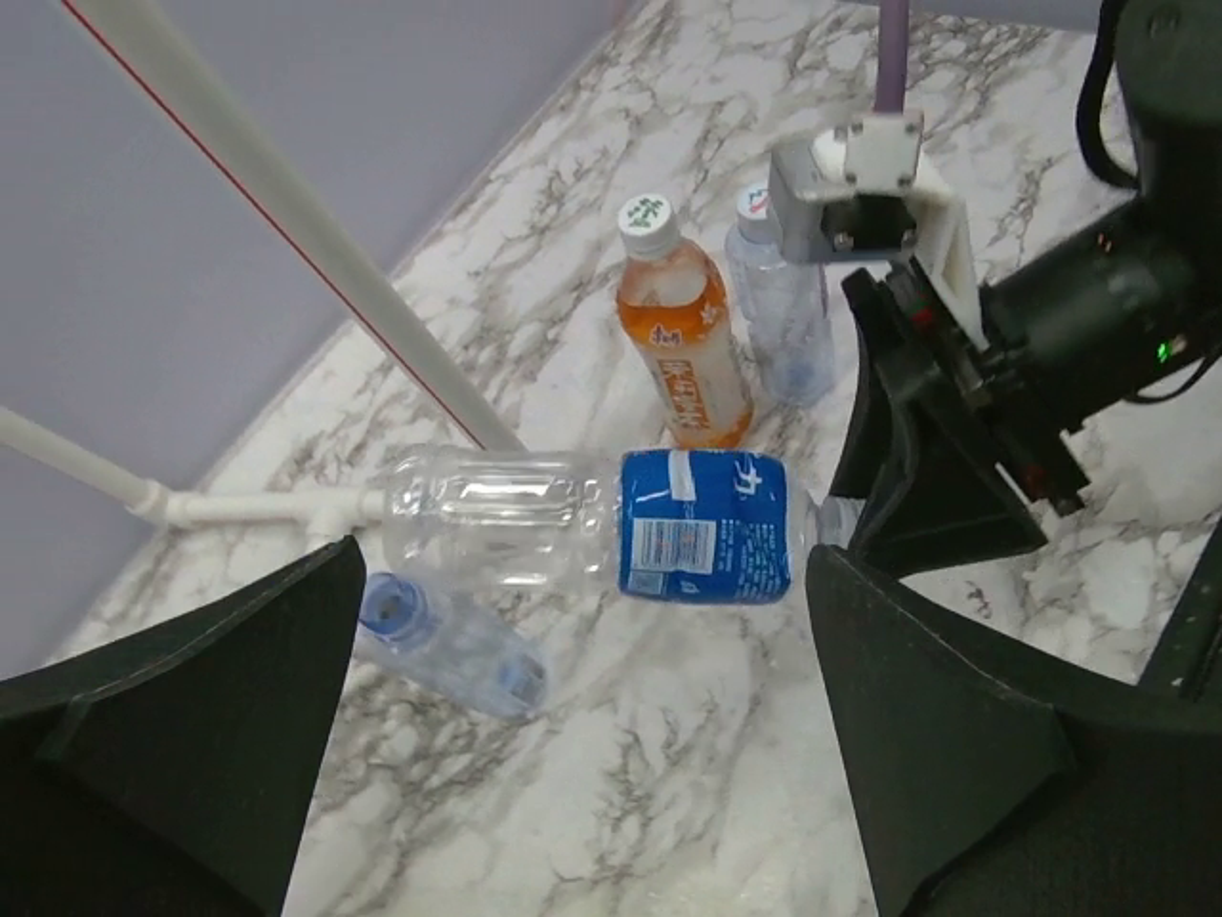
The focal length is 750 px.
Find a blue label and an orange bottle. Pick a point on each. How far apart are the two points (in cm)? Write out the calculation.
Blue label: at (705, 526), depth ≈ 30.0 cm
Orange bottle: at (686, 352), depth ≈ 43.9 cm
Difference in the image plane ≈ 9.1 cm
Depth difference = 43.9 - 30.0 = 13.9 cm
Distance = √(difference in the image plane² + depth difference²) = √(9.1² + 13.9²) = 16.6 cm
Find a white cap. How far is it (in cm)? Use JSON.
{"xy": [650, 214], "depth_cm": 38.2}
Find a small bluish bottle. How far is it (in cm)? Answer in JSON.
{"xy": [455, 640], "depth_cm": 40.5}
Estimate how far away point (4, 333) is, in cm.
54.4
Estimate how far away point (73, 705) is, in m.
0.07
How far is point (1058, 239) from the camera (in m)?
0.57
